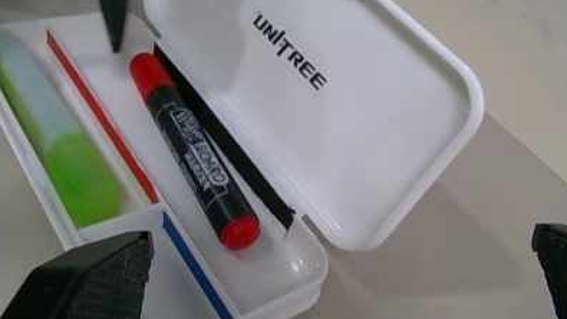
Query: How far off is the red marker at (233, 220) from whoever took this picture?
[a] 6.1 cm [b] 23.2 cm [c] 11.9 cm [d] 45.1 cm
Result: [b] 23.2 cm
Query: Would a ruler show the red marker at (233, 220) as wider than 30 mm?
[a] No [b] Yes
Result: [a] No
